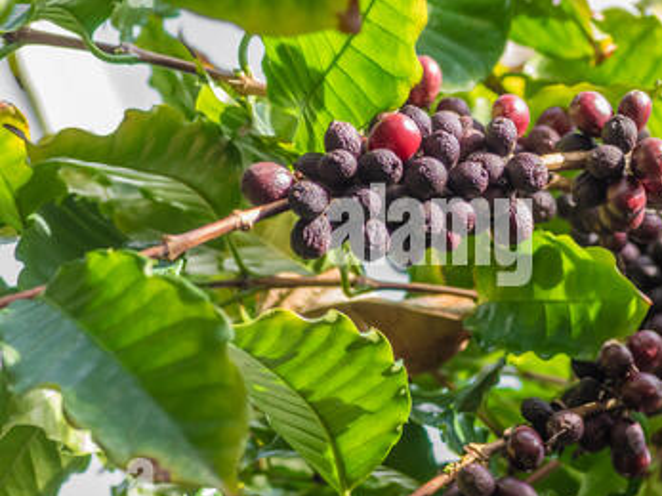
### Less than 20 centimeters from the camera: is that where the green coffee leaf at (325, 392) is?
No

